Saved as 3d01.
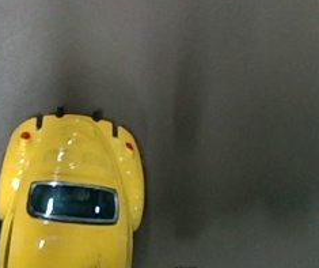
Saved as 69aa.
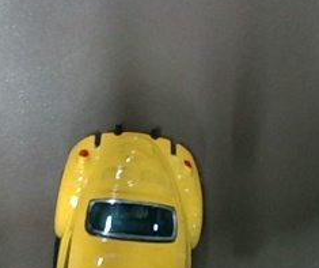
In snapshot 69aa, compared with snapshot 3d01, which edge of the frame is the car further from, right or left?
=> Left.
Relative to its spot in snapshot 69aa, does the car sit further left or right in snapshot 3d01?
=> Left.
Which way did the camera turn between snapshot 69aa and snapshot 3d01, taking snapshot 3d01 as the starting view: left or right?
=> Left.
